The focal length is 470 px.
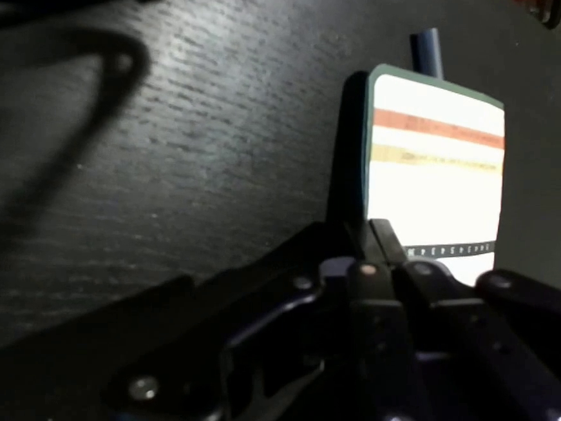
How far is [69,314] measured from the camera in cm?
13.1

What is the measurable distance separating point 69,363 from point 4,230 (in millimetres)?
41

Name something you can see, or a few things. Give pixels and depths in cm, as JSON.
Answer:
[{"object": "dark pen-like rod", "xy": [430, 53], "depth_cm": 19.1}]

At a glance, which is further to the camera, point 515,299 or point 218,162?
point 218,162

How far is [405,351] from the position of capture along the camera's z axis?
89 mm

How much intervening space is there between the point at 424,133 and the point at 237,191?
8.4cm

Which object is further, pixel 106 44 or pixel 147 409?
pixel 106 44

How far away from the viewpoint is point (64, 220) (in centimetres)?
12.7

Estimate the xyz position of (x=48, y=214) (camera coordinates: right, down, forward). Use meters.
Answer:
(-0.061, 0.001, 0.124)

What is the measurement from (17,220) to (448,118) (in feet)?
0.53

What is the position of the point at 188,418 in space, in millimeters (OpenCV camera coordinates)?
(-17, 38, 88)

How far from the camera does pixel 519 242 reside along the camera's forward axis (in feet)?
0.85

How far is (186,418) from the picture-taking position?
8.7cm

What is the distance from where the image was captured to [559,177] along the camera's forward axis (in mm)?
275

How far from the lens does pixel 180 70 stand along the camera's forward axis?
0.456ft

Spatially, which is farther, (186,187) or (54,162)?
(186,187)

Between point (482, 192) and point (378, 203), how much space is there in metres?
0.07

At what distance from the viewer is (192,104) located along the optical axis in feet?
0.47
